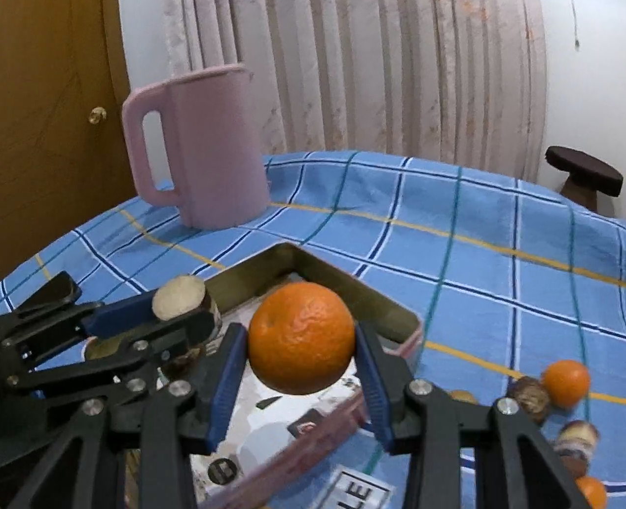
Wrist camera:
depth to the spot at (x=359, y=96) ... 43.3 inches
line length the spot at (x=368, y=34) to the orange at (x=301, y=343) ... 49.3 inches
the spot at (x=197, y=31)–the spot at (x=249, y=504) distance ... 40.7 inches
